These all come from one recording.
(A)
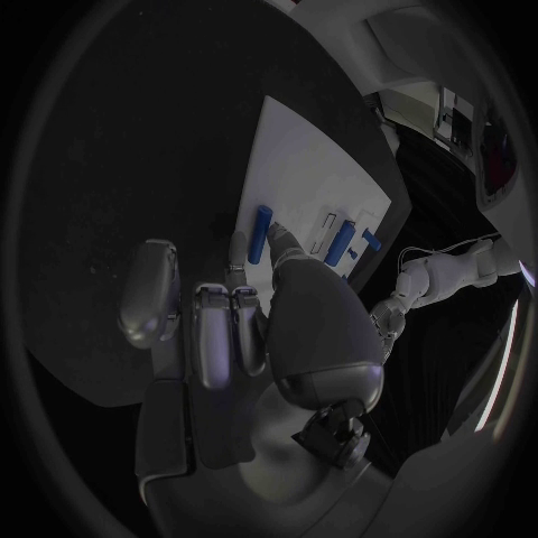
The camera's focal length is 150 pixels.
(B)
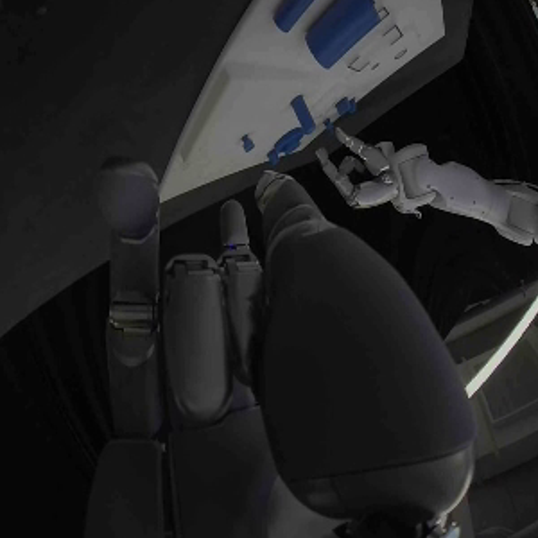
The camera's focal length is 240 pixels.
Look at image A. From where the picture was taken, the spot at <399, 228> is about 51.0cm away.
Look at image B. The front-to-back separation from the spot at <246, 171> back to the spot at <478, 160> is 44.9cm.
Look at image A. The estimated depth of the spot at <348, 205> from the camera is 21.2cm.
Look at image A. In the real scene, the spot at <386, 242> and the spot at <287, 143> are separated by 58.2cm, point to point.
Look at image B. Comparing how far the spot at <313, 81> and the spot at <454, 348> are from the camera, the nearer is the spot at <313, 81>.
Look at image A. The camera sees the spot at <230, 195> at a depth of 12.4cm.
